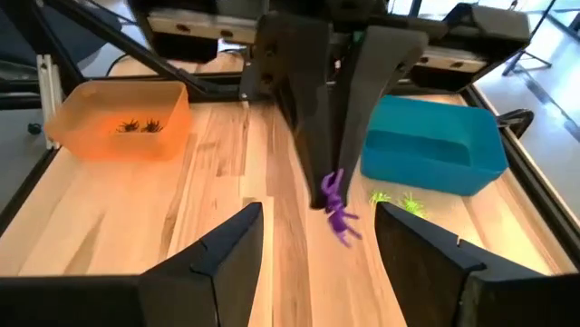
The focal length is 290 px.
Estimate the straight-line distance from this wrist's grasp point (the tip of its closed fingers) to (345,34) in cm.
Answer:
9.1

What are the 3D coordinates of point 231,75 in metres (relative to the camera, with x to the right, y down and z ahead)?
(-0.129, -0.175, 0.590)

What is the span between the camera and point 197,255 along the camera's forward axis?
66 millimetres

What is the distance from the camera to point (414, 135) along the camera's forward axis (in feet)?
1.629

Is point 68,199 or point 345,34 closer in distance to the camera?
point 345,34

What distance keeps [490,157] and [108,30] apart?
60.1cm

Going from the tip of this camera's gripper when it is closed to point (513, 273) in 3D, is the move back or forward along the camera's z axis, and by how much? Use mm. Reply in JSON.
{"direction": "back", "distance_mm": 51}

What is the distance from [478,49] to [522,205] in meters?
0.353

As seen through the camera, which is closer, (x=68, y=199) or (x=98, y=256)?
(x=98, y=256)

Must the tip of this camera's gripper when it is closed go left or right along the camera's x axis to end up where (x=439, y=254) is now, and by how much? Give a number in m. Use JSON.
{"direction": "right", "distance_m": 0.022}

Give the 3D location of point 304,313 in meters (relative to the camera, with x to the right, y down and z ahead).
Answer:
(0.010, 0.165, 0.321)

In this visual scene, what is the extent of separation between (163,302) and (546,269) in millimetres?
455

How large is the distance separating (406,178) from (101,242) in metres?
0.418

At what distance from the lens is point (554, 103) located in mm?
1892

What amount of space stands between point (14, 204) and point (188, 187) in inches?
9.59

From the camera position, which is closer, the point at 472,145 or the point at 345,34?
the point at 345,34

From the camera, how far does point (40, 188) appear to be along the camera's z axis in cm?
43.2

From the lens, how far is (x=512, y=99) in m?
1.925

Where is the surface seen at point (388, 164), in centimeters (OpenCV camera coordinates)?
(12.8, 0.2, 40.7)

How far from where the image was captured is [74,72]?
1.653ft

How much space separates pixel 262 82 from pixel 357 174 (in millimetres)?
316

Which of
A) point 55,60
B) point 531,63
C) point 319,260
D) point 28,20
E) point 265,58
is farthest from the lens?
point 531,63

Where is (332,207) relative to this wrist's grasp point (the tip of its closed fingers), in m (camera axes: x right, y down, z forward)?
(0.005, 0.000, 0.014)

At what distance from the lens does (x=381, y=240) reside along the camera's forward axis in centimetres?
9.9

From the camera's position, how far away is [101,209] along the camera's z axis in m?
0.409

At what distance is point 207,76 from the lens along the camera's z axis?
0.586 metres

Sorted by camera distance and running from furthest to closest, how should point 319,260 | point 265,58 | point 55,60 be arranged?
point 55,60
point 319,260
point 265,58
